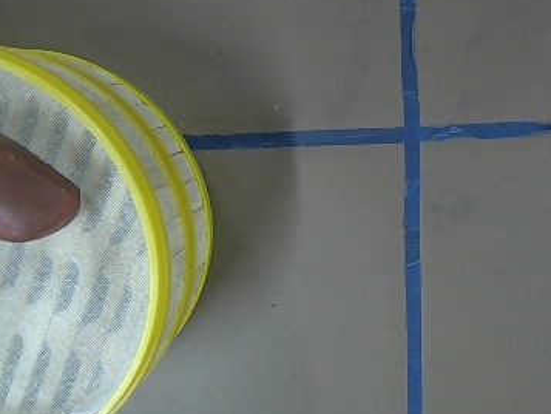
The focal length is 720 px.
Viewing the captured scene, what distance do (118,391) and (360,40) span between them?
0.826 feet

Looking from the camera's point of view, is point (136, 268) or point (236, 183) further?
point (236, 183)

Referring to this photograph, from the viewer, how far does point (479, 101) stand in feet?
1.467

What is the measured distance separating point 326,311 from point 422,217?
0.089 meters

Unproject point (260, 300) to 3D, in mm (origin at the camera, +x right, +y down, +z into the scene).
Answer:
(-10, 62, 479)

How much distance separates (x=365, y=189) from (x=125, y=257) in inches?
6.24

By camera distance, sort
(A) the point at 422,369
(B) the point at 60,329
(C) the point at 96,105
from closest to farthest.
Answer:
(C) the point at 96,105 < (B) the point at 60,329 < (A) the point at 422,369

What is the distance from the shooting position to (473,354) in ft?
1.539

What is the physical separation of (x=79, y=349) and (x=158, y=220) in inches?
3.88

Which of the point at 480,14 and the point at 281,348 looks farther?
the point at 281,348

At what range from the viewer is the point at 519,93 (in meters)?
0.444

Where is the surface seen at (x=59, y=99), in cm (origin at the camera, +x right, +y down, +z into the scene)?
(-10.0, -5.0, 34.9)

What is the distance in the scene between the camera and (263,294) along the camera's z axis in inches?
18.82

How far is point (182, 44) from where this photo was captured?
46.3cm

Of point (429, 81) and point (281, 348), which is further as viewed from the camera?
point (281, 348)

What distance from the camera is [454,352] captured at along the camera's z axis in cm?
47.0

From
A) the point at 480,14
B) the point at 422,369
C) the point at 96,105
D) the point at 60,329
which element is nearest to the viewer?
the point at 96,105

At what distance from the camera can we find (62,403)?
408 mm

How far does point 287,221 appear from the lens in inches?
18.51

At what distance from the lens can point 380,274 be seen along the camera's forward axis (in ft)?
1.537

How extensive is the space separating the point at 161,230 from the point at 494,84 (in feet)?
0.749

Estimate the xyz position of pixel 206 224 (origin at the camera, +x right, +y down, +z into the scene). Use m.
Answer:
(-0.043, 0.011, 0.453)

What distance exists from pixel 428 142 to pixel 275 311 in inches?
5.88
